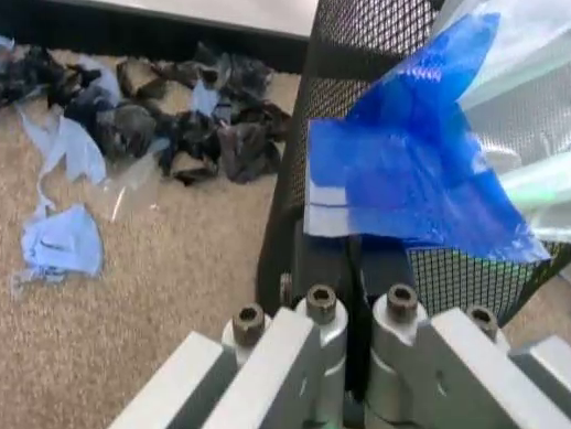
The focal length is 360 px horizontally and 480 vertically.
> Give me the depth of the spot at pixel (x=148, y=118).
approximately 38.4 centimeters
> How much extra distance from the camera does the spot at pixel (x=6, y=157) have compared with the spot at pixel (x=363, y=125)?
approximately 21.0 centimeters
> I want to know how far the spot at pixel (x=564, y=6) is from the camera.
approximately 11.3 centimeters
> If you stretched a string from the spot at pixel (x=6, y=157) straight to the spot at pixel (x=493, y=364), how long would it be?
approximately 39.6 centimeters
> Depth of the spot at pixel (x=221, y=19) from the viewer?
approximately 48.2 centimeters
